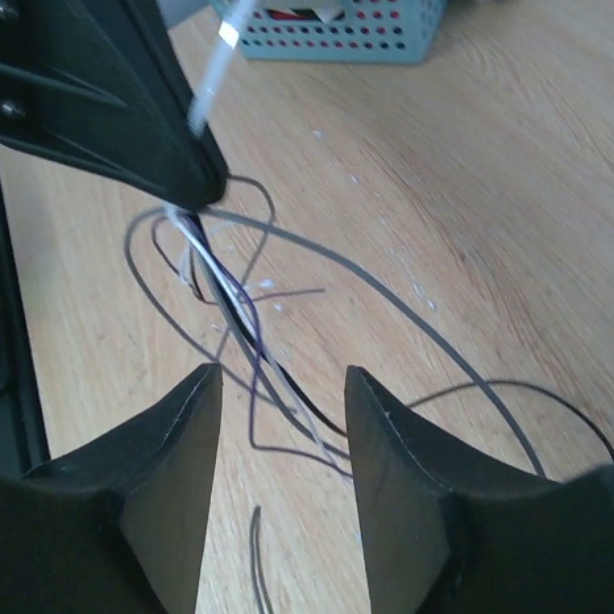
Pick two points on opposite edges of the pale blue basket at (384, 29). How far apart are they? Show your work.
Physical size ≈ 17.9 cm
Edges: (247, 29), (436, 29)
Size in the image = 436 − 247 = 189 px
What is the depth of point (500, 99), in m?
0.41
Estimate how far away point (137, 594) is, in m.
0.08
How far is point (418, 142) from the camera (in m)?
0.42
